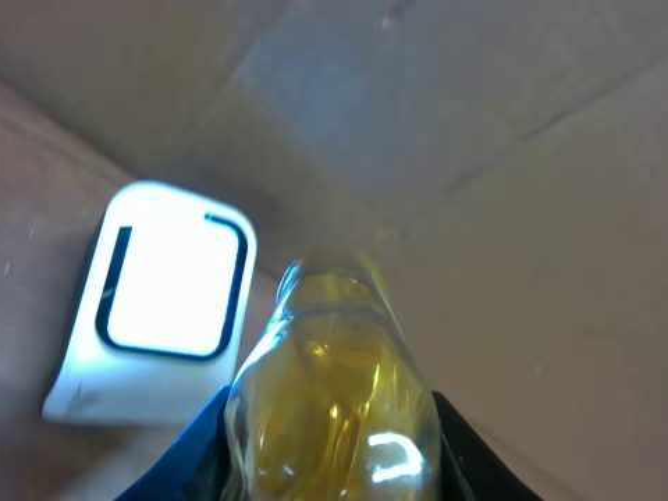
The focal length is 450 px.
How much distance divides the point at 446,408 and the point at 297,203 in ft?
0.85

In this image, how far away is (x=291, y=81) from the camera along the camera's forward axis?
26.0 centimetres

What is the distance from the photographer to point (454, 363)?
1.376ft

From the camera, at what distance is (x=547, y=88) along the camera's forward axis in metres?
0.22

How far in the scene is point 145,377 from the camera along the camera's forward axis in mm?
233

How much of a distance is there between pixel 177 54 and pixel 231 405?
24.7 cm

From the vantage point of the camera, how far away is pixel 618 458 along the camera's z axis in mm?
462

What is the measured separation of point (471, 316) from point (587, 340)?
89 millimetres

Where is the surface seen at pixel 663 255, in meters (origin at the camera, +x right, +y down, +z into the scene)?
(0.202, 0.003, 0.269)

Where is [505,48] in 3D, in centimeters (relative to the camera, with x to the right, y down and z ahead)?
(8.2, -9.7, 21.2)

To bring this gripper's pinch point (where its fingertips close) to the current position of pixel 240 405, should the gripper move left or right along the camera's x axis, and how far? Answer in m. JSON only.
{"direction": "left", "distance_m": 0.020}

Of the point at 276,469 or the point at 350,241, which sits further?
the point at 350,241

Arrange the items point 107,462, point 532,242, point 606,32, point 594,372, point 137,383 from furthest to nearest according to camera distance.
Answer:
1. point 594,372
2. point 532,242
3. point 107,462
4. point 137,383
5. point 606,32

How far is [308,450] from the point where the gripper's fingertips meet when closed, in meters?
0.03

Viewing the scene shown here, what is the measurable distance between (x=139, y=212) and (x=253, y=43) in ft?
0.36

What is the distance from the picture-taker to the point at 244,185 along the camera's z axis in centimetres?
33.1

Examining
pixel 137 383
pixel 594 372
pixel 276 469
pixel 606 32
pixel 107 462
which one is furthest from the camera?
pixel 594 372

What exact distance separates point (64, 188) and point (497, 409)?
17.05 inches

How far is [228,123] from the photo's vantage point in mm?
295

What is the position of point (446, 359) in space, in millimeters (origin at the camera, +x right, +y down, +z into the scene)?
(105, 102, 419)

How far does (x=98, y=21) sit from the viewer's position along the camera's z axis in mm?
270

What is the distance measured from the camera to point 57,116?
0.33 metres

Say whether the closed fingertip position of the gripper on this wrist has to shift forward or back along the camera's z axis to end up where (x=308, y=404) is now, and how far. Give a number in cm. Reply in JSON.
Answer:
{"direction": "back", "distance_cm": 2.4}

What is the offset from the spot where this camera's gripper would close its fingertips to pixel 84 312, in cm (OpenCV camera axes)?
(-12.4, -0.4, 12.7)

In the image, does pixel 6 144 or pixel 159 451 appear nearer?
pixel 159 451

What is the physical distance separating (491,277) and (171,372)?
222mm
